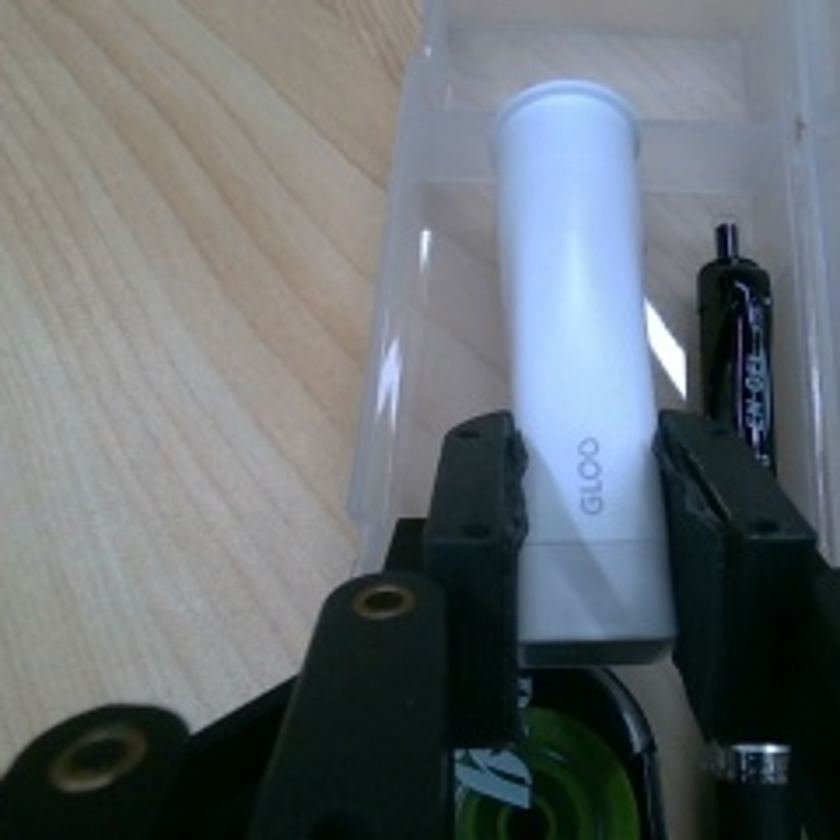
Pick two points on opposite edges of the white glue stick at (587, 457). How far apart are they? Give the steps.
Actual span ≈ 7.0 cm
Edge pixels: (568, 81), (598, 661)
Span in the image = √((598 - 568)² + (661 - 81)²) = 581 px
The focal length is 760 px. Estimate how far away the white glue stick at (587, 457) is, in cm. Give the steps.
Distance = focal length · actual span / span in the image = 760 · 7.0 / 581 = 9.2 cm
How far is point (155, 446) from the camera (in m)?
0.14
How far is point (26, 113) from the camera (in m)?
0.16
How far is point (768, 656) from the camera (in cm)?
7.2
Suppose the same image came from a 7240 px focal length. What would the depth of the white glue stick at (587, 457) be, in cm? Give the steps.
Distance = focal length · actual span / span in the image = 7240 · 7.0 / 581 = 87.2 cm
